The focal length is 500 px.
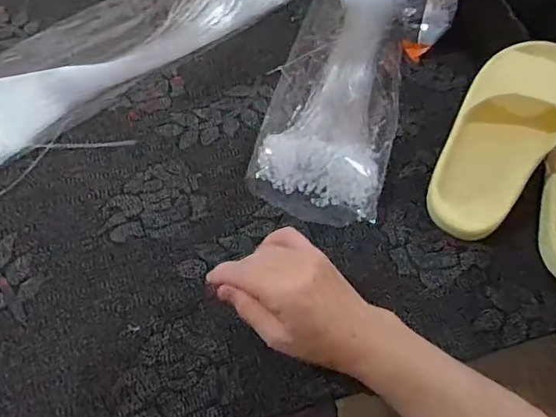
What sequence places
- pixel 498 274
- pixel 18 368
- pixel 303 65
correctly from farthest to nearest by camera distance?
pixel 303 65, pixel 498 274, pixel 18 368

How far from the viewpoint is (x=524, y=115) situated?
0.50 metres

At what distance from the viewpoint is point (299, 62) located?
0.61 meters

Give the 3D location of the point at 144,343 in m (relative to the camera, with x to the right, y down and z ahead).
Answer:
(-0.110, 0.109, 0.441)

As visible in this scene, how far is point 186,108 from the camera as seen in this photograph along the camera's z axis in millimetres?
582

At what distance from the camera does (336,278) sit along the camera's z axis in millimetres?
394

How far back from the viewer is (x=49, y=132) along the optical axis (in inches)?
21.50

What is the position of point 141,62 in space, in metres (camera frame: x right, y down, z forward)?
(-0.165, -0.179, 0.603)

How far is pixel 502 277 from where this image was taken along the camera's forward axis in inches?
18.84

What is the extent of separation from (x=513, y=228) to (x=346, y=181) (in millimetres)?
171

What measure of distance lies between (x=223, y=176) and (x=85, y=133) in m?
0.16

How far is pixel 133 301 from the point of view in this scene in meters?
0.46

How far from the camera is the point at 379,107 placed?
1.901 ft

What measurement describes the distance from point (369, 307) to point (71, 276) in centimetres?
26.7

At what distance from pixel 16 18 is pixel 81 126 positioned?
0.22 meters

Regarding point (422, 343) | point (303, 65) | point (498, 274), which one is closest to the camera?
point (422, 343)

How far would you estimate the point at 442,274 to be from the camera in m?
0.48

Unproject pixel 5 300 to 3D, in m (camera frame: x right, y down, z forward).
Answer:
(-0.235, 0.076, 0.460)

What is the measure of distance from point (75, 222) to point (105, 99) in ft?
0.52

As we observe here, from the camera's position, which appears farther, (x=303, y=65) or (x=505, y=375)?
(x=303, y=65)

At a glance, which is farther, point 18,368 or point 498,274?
point 498,274

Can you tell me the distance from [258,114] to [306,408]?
1.010ft

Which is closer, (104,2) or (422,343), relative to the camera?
(422,343)
